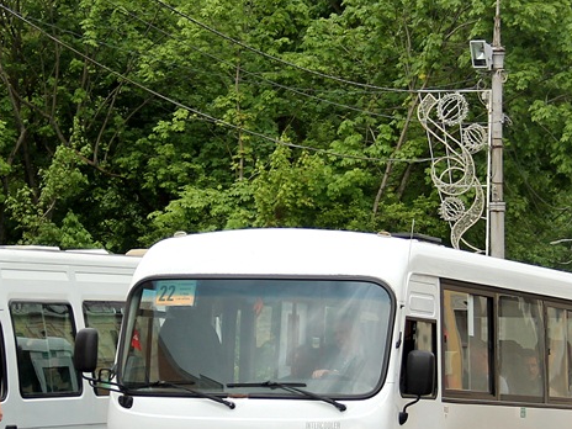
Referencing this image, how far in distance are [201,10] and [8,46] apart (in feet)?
16.1

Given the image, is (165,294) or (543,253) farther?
(543,253)

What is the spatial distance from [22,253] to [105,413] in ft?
5.83

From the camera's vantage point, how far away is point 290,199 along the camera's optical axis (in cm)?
3242

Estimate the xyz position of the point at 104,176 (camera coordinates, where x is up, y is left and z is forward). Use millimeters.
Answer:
(885, 4273, 45226)

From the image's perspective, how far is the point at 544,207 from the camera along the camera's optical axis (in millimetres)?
43459

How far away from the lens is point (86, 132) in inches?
1768

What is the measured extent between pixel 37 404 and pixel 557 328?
184 inches

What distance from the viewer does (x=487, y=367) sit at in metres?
15.0

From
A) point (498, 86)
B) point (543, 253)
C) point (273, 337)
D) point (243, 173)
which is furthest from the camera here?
point (543, 253)

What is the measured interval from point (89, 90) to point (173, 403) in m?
32.0

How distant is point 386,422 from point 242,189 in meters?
26.2

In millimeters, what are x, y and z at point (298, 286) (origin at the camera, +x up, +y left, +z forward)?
(-494, -88, 13205)

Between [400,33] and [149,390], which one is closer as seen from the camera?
[149,390]

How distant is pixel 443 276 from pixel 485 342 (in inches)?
43.5

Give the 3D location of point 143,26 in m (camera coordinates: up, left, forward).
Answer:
(4.27, 3.23, 43.80)

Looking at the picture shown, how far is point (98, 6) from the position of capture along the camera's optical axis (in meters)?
42.5

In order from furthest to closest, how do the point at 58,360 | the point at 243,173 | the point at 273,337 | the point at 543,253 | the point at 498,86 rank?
the point at 543,253, the point at 243,173, the point at 498,86, the point at 58,360, the point at 273,337

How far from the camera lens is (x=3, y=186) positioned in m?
44.9

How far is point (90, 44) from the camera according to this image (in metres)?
43.4

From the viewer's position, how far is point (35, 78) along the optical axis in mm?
44733

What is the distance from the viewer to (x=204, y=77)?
42.9 m
